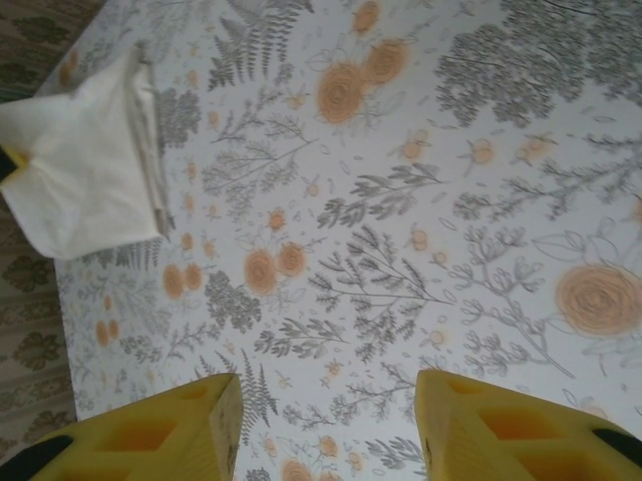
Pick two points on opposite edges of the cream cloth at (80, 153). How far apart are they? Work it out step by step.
True size ≈ 21.7 cm
Edges: (66, 93), (104, 248)
Size in the image = √((104 − 66)² + (248 − 93)²) = 160 px
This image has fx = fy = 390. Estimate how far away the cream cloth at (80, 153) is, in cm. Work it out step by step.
Depth = focal length × true size ÷ size in the image = 390 × 21.7 ÷ 160 = 52.9 cm
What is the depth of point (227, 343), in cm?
40.0
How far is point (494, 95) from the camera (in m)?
0.235
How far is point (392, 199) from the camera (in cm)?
28.0
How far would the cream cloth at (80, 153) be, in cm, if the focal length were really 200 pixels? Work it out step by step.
Depth = focal length × true size ÷ size in the image = 200 × 21.7 ÷ 160 = 27.1 cm
